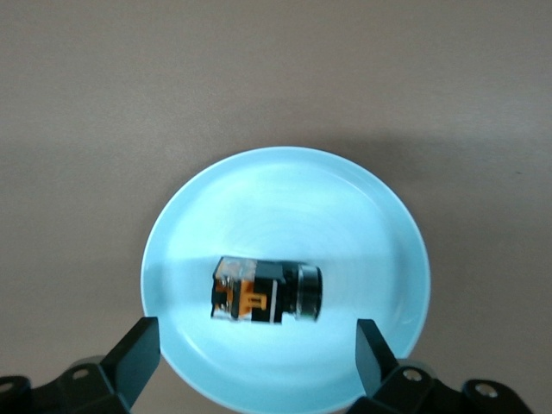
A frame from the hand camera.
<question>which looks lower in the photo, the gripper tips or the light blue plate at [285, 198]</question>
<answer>The gripper tips are lower in the photo.</answer>
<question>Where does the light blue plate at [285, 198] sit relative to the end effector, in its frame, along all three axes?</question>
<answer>14 millimeters to the right, 65 millimeters up and 57 millimeters forward in the hand's frame.</answer>
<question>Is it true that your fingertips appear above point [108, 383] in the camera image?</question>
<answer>Yes.</answer>
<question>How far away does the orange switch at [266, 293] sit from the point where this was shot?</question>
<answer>Approximately 198 millimeters.</answer>
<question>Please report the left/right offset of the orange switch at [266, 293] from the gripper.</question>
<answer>About 3 millimeters to the right.</answer>
